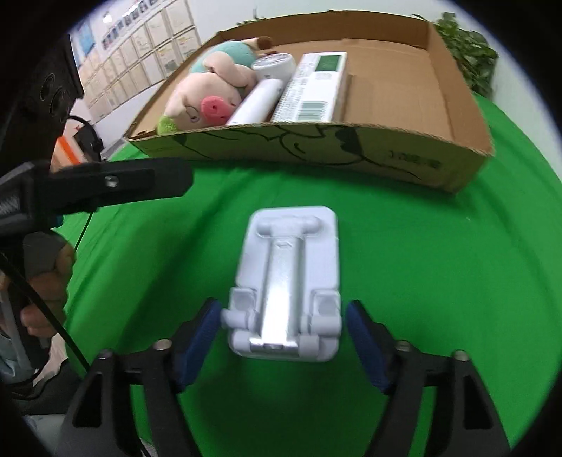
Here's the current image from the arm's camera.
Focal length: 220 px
Q1. Which one is more in the foreground, the spot at pixel column 137, row 90 or the spot at pixel column 305, row 239?
A1. The spot at pixel column 305, row 239 is nearer.

Q2. Roughly how far is the spot at pixel column 136, row 130 from the spot at pixel column 430, row 155 in the actual scene? Measure in centimetres.
A2. roughly 39.4 cm

Q3. From this vantage point, how far off is the spot at pixel column 136, row 130? Measure in centimetres.
A3. Its depth is about 25.9 cm.

Q4. closer to camera: the spot at pixel column 337, row 338 or the spot at pixel column 336, row 236?
A4. The spot at pixel column 337, row 338 is closest.

